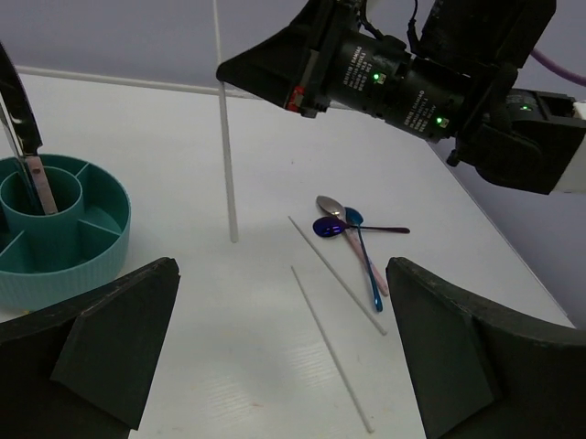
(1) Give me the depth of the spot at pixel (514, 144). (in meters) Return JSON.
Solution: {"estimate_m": 0.249}
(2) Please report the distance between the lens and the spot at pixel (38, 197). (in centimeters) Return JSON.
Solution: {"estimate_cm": 33.2}
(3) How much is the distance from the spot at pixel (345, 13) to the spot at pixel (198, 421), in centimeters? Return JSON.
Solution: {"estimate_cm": 38.9}
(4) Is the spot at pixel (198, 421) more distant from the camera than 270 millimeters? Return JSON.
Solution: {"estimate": true}
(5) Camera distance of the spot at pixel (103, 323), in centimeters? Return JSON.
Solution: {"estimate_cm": 9.4}
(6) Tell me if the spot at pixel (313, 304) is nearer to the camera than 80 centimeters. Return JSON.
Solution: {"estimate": true}
